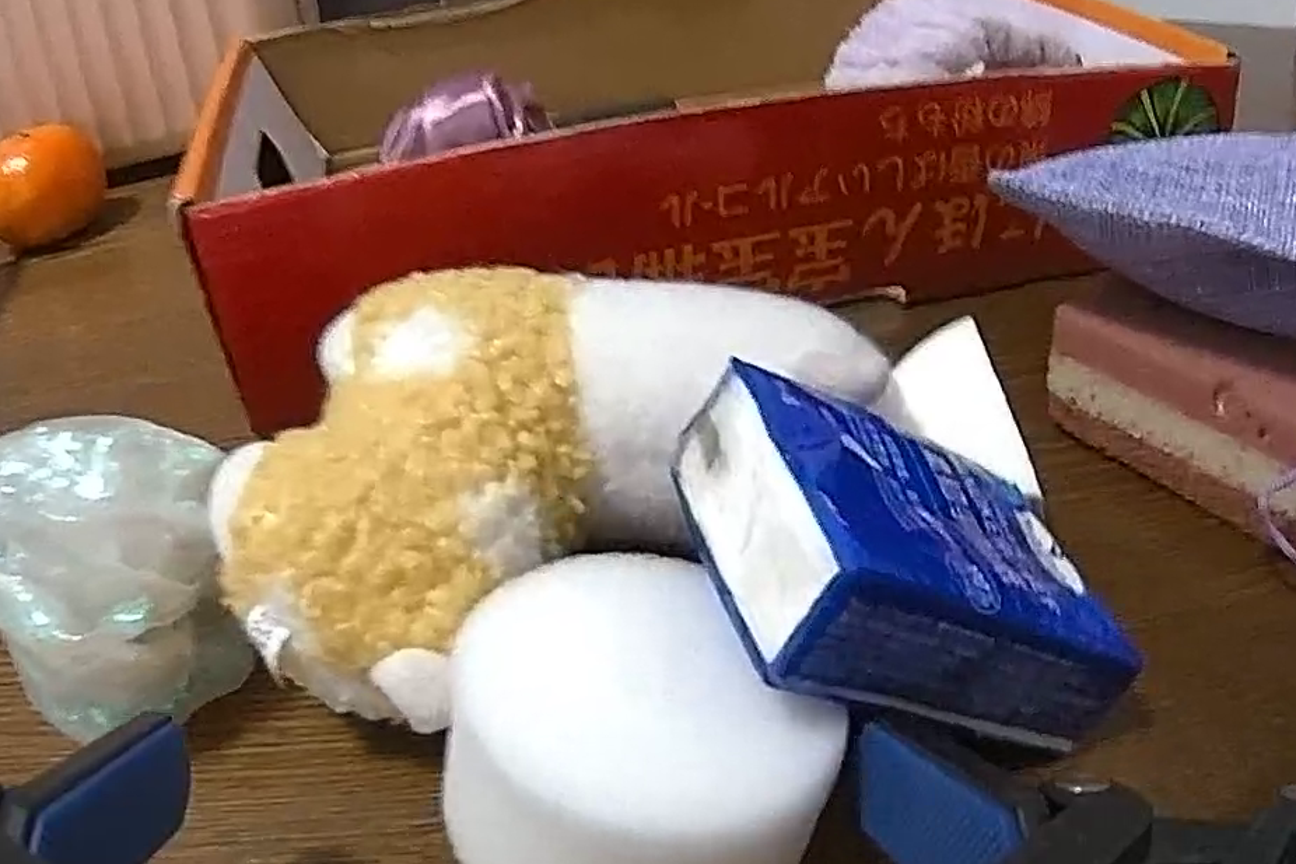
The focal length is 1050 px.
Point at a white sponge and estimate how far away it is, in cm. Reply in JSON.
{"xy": [637, 796], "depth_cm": 13.1}
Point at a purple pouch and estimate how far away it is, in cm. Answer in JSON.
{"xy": [1267, 233], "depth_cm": 16.4}
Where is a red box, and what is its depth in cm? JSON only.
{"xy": [707, 157], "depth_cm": 25.2}
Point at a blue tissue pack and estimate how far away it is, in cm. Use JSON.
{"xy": [878, 567], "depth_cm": 12.9}
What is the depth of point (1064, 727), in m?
0.155
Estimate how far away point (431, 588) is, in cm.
16.7
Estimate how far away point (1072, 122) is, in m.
0.264
